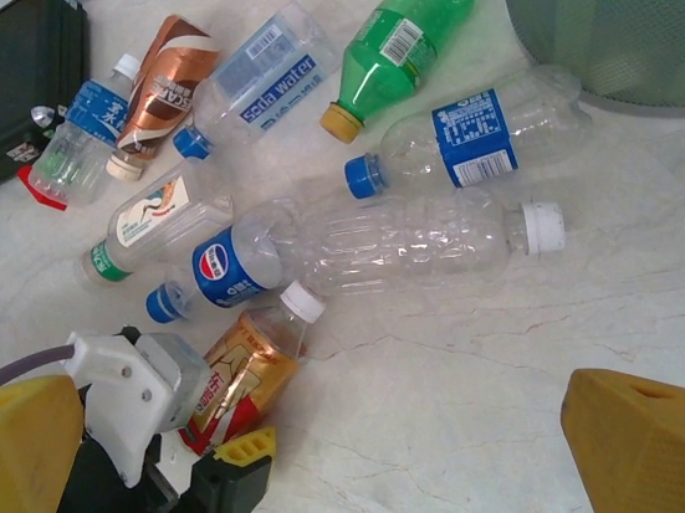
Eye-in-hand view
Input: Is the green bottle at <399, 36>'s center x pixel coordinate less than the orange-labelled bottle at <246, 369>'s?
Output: No
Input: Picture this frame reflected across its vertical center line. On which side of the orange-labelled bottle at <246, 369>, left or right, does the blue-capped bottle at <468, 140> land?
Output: Left
